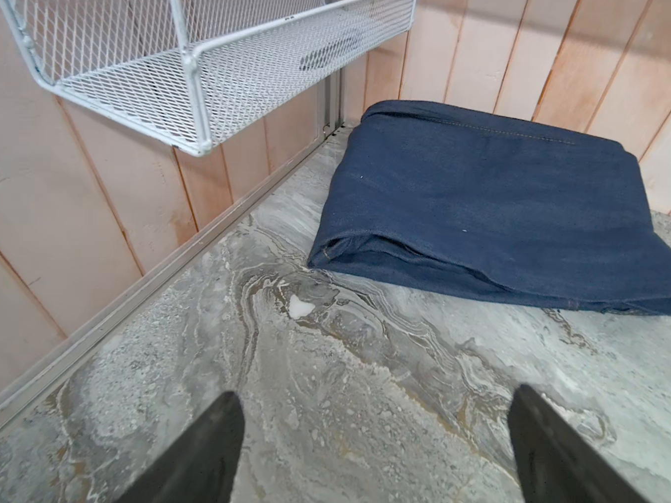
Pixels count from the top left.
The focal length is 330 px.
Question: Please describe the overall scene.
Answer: A folded dark blue cloth with visible stitching lies on a grey, marble-patterned surface near the corner of two walls clad in pale, pinkish panels. A white metal mesh basket or shelf is at the upper left. Two dark gripper fingers are visible at the bottom edge of the view.

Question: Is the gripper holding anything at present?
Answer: No, the gripper's fingers are open and nothing is held between them.

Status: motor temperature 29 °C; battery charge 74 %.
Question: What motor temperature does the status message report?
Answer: 29 °C

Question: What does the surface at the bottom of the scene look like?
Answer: It is a grey, marble-patterned surface with swirling brownish veins.

